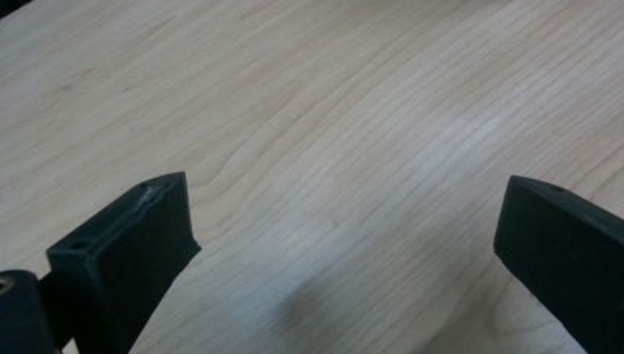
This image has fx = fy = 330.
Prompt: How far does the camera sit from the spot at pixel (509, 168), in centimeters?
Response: Depth: 12.3 centimeters.

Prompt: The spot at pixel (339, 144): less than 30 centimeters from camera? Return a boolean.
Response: true

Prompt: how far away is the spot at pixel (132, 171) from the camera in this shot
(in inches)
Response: The depth is 7.0 inches.

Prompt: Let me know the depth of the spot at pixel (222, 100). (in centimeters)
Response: The spot at pixel (222, 100) sits about 18.6 centimeters away.

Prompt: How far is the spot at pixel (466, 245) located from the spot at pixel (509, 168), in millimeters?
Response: 36 millimeters

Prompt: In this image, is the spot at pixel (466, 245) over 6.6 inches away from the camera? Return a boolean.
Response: false

